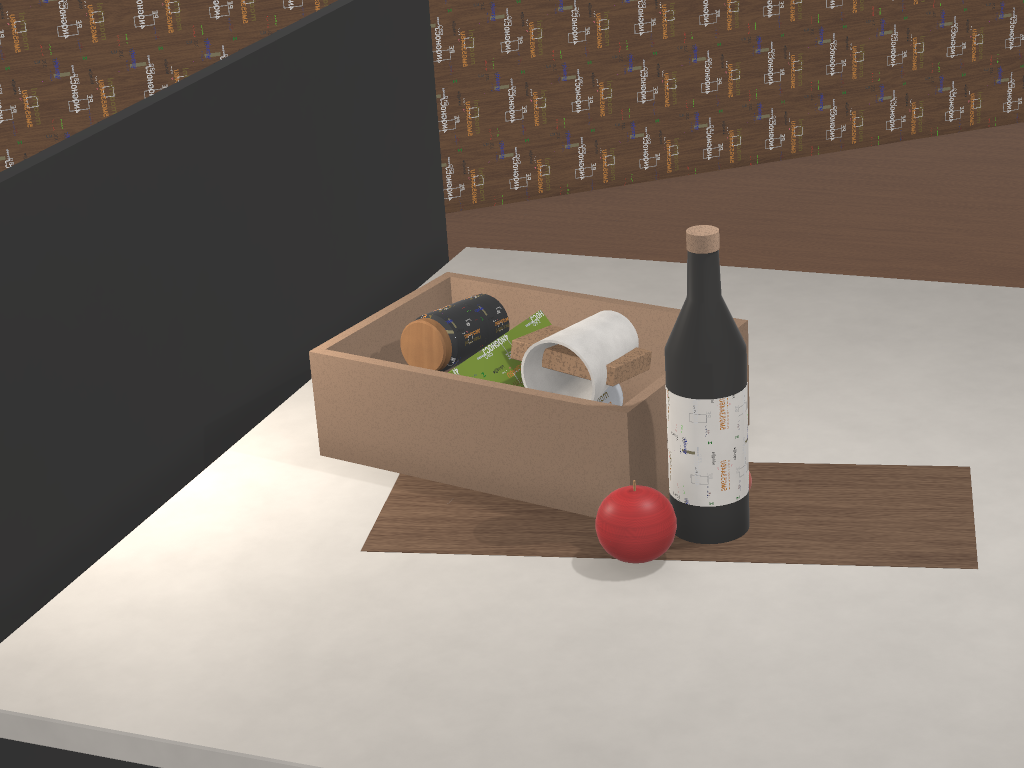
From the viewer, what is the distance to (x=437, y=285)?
224.8 cm

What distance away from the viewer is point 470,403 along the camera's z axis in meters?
1.99

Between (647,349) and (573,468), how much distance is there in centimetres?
25.4

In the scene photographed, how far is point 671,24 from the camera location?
515.1cm

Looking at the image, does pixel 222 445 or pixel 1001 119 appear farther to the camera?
pixel 1001 119

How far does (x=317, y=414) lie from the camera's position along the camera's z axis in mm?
2111

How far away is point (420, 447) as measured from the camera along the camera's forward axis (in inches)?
80.69

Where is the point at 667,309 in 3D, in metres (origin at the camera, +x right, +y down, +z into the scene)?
(0.166, -0.080, 2.132)

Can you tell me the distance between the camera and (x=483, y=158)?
16.815ft

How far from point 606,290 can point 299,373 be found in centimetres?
42.1

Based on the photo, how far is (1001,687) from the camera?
1636 mm

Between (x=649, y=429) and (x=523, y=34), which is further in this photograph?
(x=523, y=34)

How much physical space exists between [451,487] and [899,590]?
486 millimetres

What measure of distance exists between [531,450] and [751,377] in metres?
0.39

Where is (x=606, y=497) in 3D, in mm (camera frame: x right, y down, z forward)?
(88, 106, 1864)

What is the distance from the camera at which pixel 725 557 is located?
186.8cm

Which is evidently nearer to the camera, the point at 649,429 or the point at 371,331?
the point at 649,429
